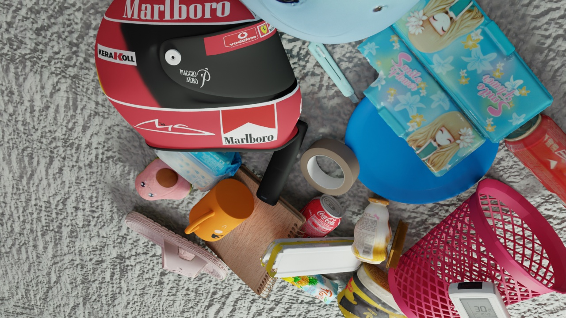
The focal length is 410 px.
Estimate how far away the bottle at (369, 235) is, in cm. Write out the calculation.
Edge pixels: (377, 198), (369, 263)
True span parallel to the image plane ≈ 11.3 cm
Span in pixels = sqrt((377 - 369)^2 + (263 - 198)^2) = 65 px
Depth = focal length * true span / span in pixels = 410 * 11.3 / 65 = 71.3 cm
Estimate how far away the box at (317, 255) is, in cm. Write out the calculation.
Edge pixels: (261, 263), (355, 256)
True span parallel to the image plane ≈ 16.6 cm
Span in pixels = sqrt((355 - 261)^2 + (263 - 256)^2) = 94 px
Depth = focal length * true span / span in pixels = 410 * 16.6 / 94 = 72.4 cm
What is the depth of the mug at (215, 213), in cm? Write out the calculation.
Edge pixels: (186, 234), (241, 182)
True span parallel to the image plane ≈ 13.0 cm
Span in pixels = sqrt((241 - 186)^2 + (234 - 182)^2) = 76 px
Depth = focal length * true span / span in pixels = 410 * 13.0 / 76 = 70.1 cm
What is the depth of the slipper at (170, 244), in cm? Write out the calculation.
Edge pixels: (124, 221), (226, 277)
True span parallel to the image plane ≈ 23.5 cm
Span in pixels = sqrt((226 - 124)^2 + (277 - 221)^2) = 116 px
Depth = focal length * true span / span in pixels = 410 * 23.5 / 116 = 83.1 cm
